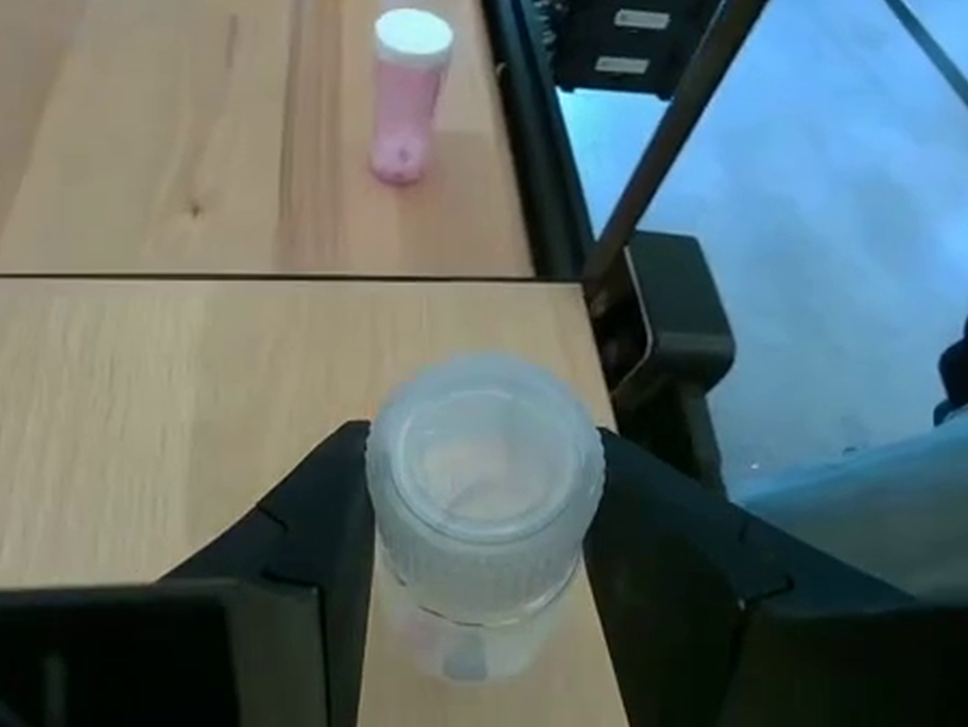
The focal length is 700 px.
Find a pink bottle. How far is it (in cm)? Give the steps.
Position in the image: (412, 35)
Endpoints: (408, 182), (414, 10)
Apparent size = √((414 − 408)² + (182 − 10)²) = 172 px
Actual size ≈ 6.4 cm
Depth = focal length × actual size / apparent size = 700 × 6.4 / 172 = 26.0 cm
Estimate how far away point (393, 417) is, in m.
0.10
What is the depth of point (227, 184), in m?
0.27
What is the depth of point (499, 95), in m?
0.33
